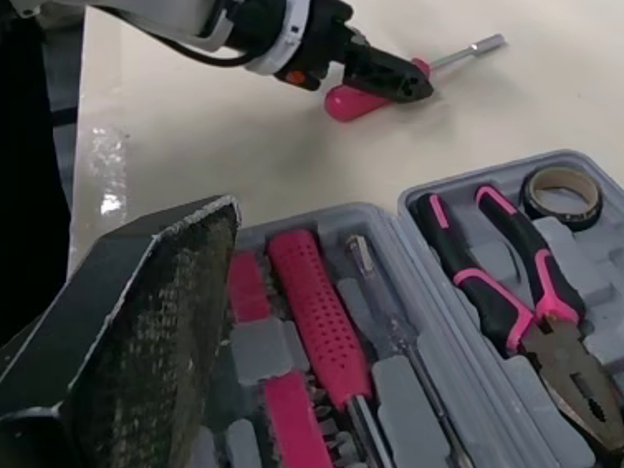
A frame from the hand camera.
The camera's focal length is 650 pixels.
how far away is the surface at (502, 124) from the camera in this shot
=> Its depth is about 40.5 centimetres.
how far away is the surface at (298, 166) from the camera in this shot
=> Its depth is about 39.4 centimetres.
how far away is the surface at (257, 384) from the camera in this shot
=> Its depth is about 27.2 centimetres.
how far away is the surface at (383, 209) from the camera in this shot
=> Its depth is about 35.7 centimetres.
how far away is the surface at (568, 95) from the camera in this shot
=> Its depth is about 42.6 centimetres.
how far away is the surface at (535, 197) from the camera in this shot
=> Its depth is about 33.0 centimetres.
